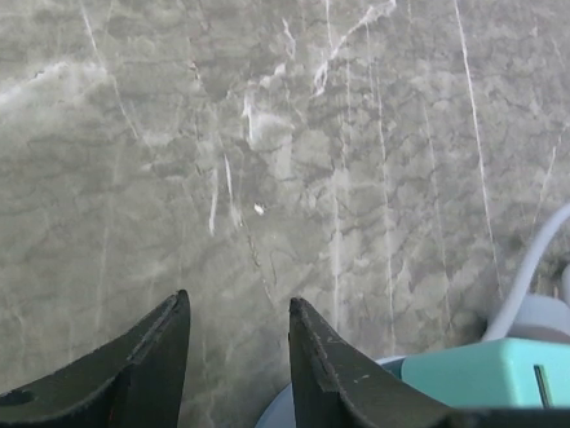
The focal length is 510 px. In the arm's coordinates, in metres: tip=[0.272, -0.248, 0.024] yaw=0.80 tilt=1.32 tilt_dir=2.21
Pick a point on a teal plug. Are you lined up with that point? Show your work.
Teal plug: pixel (502, 373)
Where the gripper would land, going straight down: (214, 317)
Gap right in the image ≈ 0.037 m
Gap up in the image ≈ -0.022 m
Image right, in the arm's axes = (cos(yaw), sin(yaw)) = (cos(0.80), sin(0.80)) = (0.697, 0.717)
Image up, in the arm's axes = (-sin(yaw), cos(yaw)) = (-0.717, 0.697)
Move = gap right × image right + gap up × image up = 0.037 × (0.697, 0.717) + (-0.022) × (-0.717, 0.697) = (0.042, 0.011) m
Target = tip + move = (0.272, -0.248) + (0.042, 0.011) = (0.314, -0.237) m
Length of the move = √(0.042² + 0.011²) = 0.043 m
Lined up (within 0.02 m)? 0.043 ≥ 0.02, so no
